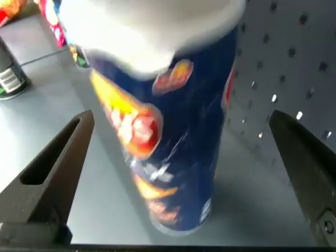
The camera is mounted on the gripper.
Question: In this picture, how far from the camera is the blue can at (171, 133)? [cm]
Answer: ~11.0 cm

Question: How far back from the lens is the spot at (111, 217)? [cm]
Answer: ~23.9 cm

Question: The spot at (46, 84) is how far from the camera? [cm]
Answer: ~39.9 cm

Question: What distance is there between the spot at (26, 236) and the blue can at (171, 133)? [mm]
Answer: ~67 mm

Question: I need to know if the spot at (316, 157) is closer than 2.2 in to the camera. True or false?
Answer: false

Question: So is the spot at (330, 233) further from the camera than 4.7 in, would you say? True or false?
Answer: false

